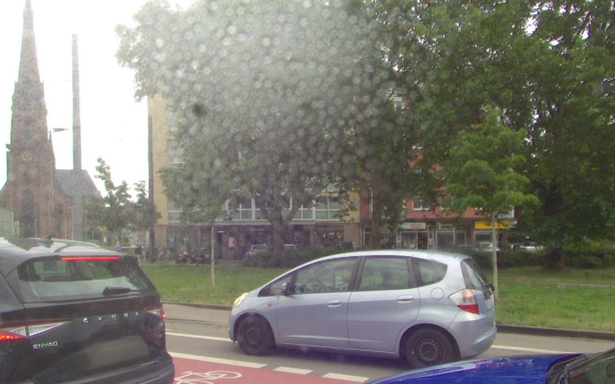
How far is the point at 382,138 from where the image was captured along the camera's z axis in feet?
108

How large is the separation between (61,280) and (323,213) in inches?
1907

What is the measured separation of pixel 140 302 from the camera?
13.1ft

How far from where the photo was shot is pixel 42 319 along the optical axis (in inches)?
127

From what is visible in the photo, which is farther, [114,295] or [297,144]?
[297,144]

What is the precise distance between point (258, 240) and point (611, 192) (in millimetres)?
31851

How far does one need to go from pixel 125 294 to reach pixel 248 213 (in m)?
45.9

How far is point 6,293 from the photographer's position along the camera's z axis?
3.28 m

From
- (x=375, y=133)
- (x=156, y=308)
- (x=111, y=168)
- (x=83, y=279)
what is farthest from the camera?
(x=375, y=133)

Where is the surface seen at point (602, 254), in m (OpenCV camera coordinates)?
(16.21, 3.41, 30.81)

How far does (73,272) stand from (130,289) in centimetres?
55

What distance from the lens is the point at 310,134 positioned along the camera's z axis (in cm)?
2683

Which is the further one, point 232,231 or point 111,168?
point 232,231

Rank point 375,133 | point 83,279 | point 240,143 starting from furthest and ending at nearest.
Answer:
1. point 240,143
2. point 375,133
3. point 83,279

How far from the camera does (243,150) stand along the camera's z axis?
43.3 m

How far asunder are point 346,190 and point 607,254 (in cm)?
1863

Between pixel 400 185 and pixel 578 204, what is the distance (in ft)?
37.4

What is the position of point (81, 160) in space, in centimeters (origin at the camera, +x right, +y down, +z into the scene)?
(-977, -131, 2245)

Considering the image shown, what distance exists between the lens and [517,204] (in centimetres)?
1445

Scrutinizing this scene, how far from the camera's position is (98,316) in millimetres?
3552

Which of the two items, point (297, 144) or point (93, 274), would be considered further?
point (297, 144)

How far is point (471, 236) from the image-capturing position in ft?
174

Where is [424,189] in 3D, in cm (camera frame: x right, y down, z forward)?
(660, -11, 3125)
